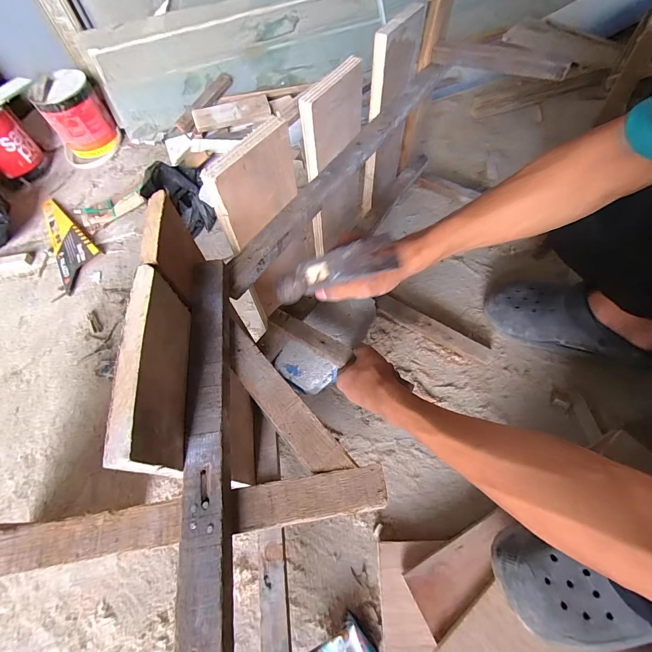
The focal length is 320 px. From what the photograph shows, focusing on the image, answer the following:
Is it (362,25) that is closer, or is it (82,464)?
(82,464)

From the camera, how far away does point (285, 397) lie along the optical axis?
0.920ft

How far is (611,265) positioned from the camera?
448 mm

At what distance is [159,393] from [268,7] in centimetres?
120.5

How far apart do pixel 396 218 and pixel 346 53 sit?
735 mm

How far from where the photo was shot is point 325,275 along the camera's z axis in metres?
0.304

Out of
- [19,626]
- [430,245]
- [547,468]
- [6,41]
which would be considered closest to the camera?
[547,468]

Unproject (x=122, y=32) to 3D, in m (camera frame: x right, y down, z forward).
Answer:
(-0.530, -0.765, 0.841)

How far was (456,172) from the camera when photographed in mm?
824

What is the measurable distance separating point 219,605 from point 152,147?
3.632ft

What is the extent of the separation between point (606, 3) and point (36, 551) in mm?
2035

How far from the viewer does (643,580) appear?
19.0cm

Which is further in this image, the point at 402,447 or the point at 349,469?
the point at 402,447

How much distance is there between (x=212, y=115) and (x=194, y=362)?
2.939 ft

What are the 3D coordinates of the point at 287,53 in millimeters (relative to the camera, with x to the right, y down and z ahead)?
(-117, -831, 983)

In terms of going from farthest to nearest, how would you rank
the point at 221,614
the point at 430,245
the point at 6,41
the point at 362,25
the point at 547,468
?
the point at 362,25, the point at 6,41, the point at 430,245, the point at 547,468, the point at 221,614

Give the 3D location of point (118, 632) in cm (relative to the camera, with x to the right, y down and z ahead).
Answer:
(-26.6, 39.4, 41.5)

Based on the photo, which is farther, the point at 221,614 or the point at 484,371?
the point at 484,371

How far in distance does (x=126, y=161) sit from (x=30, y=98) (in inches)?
8.95

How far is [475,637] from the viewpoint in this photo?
0.361 metres

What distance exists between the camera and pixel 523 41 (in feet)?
3.669

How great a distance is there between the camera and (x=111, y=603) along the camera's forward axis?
0.427m

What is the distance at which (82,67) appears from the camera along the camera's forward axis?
868mm
